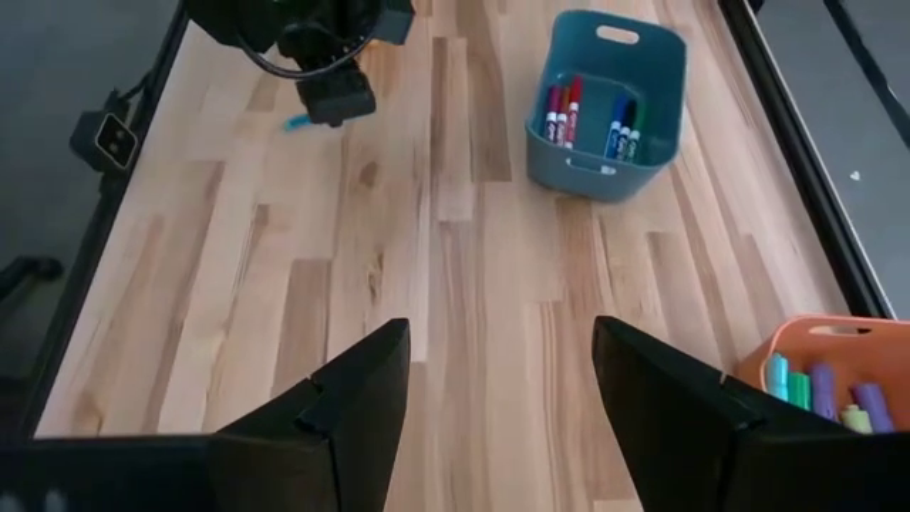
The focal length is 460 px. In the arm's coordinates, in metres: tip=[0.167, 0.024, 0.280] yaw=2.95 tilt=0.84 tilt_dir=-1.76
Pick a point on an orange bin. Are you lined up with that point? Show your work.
Orange bin: at (860, 346)
Spot straight below the gripper: (477, 447)
Gap right in the image ≈ 0.316 m
Gap up in the image ≈ 0.074 m
Image right, in the arm's axes = (cos(yaw), sin(yaw)) = (cos(2.95), sin(2.95)) = (-0.982, 0.190)
Image up, in the arm's axes = (-sin(yaw), cos(yaw)) = (-0.190, -0.982)
Move = gap right * image right + gap up * image up = 0.316 * (-0.982, 0.190) + 0.074 * (-0.190, -0.982) = (-0.324, -0.013) m
Target = tip + move = (0.167, 0.024) + (-0.324, -0.013) = (-0.157, 0.011) m
Length of the move = sqrt((-0.324)^2 + (-0.013)^2) = 0.324 m
Lined up (within 0.02 m)? 0.324 >= 0.02, so no
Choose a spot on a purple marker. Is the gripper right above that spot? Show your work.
Purple marker: at (868, 391)
Spot straight below the gripper: (477, 447)
Gap right in the image ≈ 0.330 m
Gap up in the image ≈ 0.044 m
Image right, in the arm's axes = (cos(yaw), sin(yaw)) = (cos(2.95), sin(2.95)) = (-0.982, 0.190)
Image up, in the arm's axes = (-sin(yaw), cos(yaw)) = (-0.190, -0.982)
Move = gap right * image right + gap up * image up = 0.330 * (-0.982, 0.190) + 0.044 * (-0.190, -0.982) = (-0.332, 0.019) m
Target = tip + move = (0.167, 0.024) + (-0.332, 0.019) = (-0.165, 0.043) m
Length of the move = sqrt((-0.332)^2 + 0.019^2) = 0.333 m
Lined up (within 0.02 m)? 0.333 >= 0.02, so no
